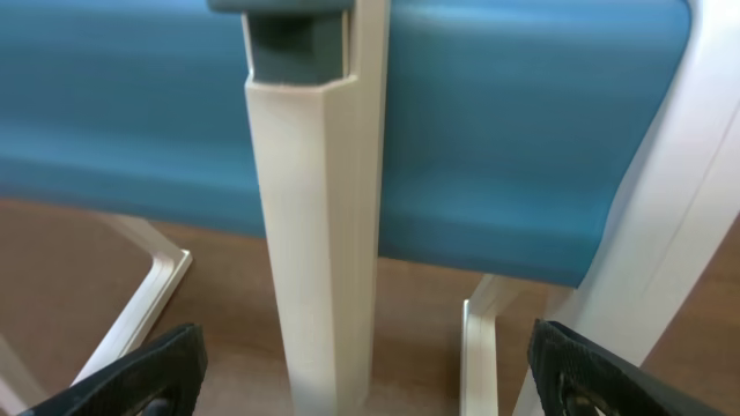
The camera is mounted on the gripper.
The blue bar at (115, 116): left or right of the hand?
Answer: left
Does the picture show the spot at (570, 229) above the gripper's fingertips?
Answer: yes
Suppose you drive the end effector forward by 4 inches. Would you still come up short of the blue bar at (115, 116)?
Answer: no
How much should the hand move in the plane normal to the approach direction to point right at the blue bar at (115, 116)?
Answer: left: 3.2 inches, up: 1.7 inches
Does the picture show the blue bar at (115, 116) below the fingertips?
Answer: no
